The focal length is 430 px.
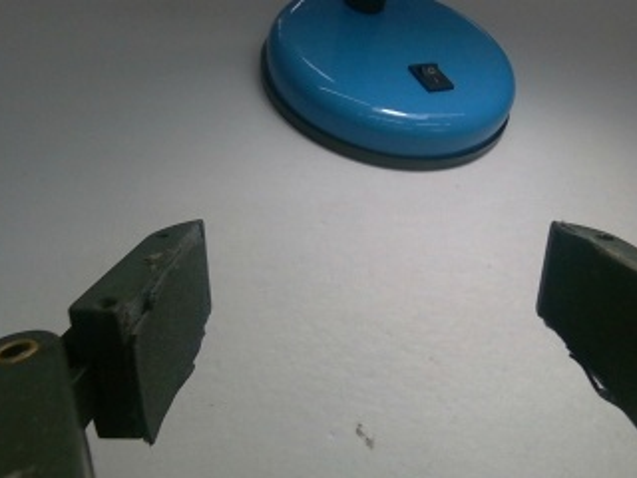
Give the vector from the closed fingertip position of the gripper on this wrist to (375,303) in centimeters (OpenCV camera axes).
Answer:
(0.8, 1.6, 4.6)

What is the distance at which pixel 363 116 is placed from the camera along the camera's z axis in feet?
0.638

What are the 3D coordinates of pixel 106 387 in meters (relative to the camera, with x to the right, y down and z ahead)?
(-0.032, 0.022, 0.065)

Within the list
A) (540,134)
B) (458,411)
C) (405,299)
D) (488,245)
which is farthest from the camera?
(540,134)

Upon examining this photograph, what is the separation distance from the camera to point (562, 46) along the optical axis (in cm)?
30.6

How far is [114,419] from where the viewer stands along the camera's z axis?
0.066 meters

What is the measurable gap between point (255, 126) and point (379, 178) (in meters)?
0.064

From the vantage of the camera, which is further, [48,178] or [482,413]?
[48,178]

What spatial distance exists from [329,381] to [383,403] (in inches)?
0.73

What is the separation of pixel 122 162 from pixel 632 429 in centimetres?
21.6

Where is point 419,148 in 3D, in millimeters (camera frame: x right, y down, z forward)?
(47, -42, 199)

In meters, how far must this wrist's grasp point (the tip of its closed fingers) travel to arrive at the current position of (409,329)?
0.052

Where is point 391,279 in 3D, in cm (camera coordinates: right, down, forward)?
(2.8, 1.6, 16.6)

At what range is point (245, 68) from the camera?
0.771 ft

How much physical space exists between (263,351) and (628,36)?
0.379 meters

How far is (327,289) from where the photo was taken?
0.160m

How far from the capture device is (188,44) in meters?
0.242

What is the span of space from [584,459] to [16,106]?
261 mm

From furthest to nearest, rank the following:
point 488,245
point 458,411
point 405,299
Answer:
point 488,245 > point 405,299 > point 458,411

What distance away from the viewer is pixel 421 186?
0.200 meters

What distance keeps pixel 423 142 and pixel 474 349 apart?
3.75 inches

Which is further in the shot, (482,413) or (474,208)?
(474,208)

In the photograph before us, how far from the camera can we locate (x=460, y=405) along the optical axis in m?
0.140

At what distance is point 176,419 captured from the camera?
5.00 inches

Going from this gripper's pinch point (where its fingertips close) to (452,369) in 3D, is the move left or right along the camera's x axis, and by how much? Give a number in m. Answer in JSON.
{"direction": "right", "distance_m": 0.034}

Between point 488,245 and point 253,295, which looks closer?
point 253,295

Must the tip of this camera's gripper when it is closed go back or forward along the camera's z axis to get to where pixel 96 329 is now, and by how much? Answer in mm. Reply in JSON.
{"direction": "back", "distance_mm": 50}
